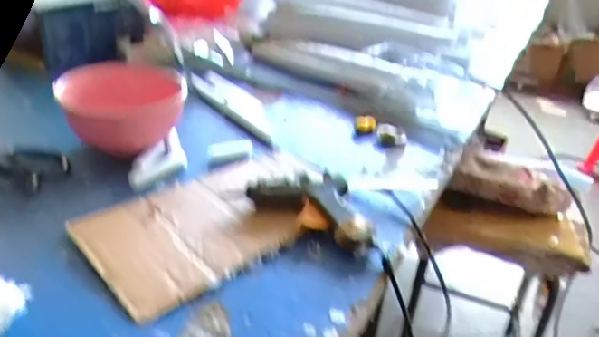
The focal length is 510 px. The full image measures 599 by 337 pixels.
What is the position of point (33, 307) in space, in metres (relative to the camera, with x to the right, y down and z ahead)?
(-0.208, 0.109, 0.402)

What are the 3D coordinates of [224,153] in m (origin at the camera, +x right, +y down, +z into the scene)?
(-0.092, -0.018, 0.634)

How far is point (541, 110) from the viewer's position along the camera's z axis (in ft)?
6.946

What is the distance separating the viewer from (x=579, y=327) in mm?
1547

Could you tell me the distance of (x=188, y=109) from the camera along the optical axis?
751 millimetres

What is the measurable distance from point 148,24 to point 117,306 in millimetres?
619

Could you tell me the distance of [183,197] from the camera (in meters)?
0.544

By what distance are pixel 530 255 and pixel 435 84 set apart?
350mm

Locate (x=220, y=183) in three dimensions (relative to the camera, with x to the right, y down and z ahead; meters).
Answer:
(-0.088, 0.017, 0.572)

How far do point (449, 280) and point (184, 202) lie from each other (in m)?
1.035

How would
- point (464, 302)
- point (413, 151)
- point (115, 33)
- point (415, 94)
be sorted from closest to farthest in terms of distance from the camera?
point (413, 151)
point (415, 94)
point (115, 33)
point (464, 302)

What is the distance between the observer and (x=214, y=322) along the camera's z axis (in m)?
0.410

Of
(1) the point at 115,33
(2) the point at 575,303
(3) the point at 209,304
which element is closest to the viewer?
(3) the point at 209,304

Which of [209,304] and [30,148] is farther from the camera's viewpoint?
[30,148]

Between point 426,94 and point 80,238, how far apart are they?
0.575 meters

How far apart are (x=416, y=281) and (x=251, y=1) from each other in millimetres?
907

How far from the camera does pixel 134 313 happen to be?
41.3cm

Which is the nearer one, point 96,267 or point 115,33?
point 96,267

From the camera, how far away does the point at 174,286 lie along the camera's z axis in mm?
435

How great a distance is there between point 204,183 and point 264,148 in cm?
12.1

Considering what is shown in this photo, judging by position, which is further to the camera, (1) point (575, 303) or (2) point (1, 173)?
(1) point (575, 303)

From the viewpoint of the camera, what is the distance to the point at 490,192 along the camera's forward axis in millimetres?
959

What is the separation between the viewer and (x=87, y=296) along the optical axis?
1.385 feet
